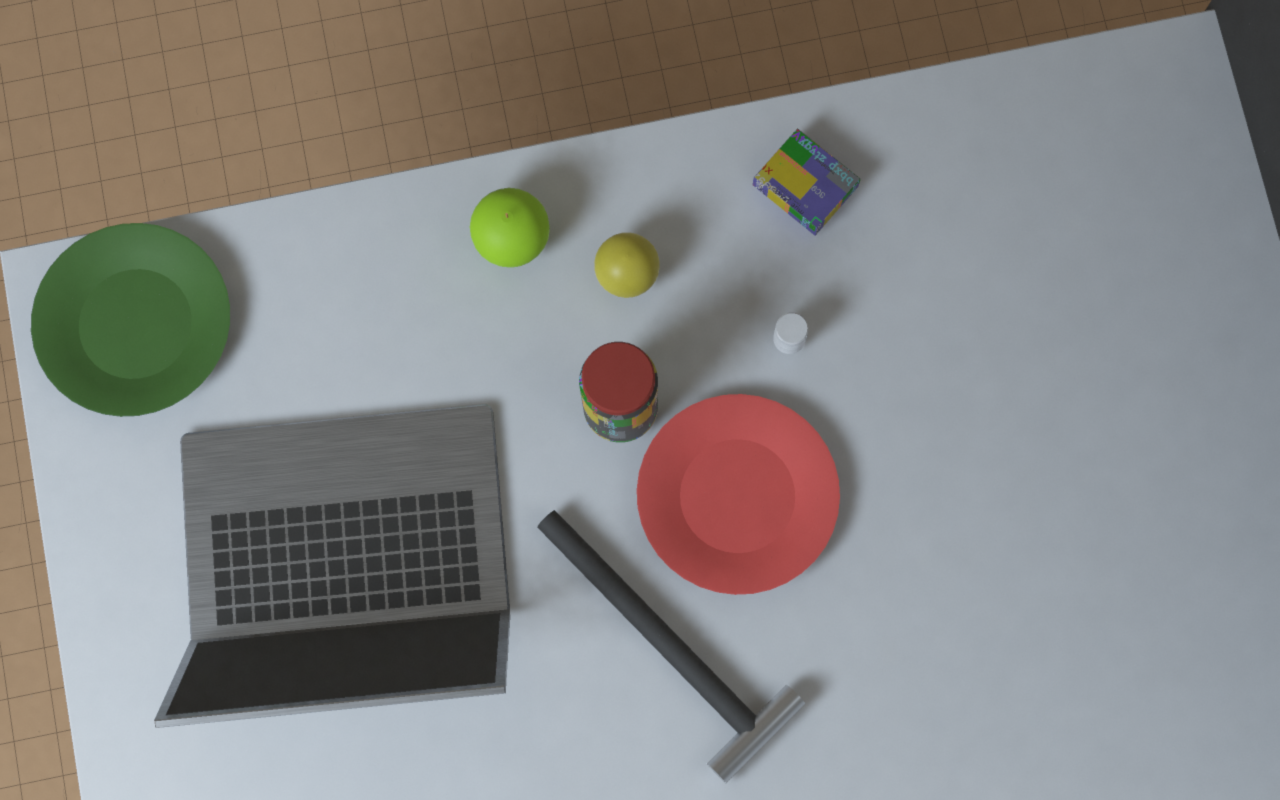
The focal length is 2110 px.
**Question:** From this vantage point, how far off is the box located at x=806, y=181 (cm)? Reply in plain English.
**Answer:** 218 cm from the camera.

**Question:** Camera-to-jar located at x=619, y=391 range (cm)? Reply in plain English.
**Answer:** It's roughly 202 cm from the lens.

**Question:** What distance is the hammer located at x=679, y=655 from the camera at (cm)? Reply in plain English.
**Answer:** About 208 cm.

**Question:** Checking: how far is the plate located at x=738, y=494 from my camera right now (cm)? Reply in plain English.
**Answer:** Approximately 213 cm.

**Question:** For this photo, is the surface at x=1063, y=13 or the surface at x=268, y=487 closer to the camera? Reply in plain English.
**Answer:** Should be the surface at x=268, y=487.

